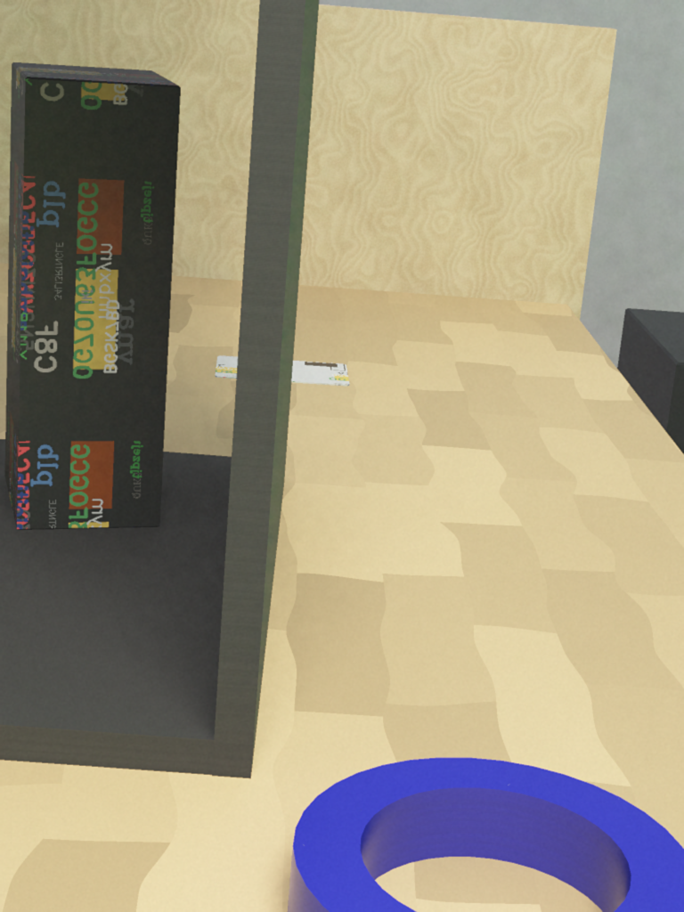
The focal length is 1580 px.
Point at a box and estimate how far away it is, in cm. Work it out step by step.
Position in the image: (89, 294)
Opposite edges: (88, 527), (96, 67)
Apparent size = sqrt((96 - 88)**2 + (527 - 67)**2) = 460 px
Real size ~ 19.9 cm
Depth = focal length * real size / apparent size = 1580 * 19.9 / 460 = 68.4 cm
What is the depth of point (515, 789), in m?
0.48
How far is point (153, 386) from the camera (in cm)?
68.1
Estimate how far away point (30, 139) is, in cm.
63.5
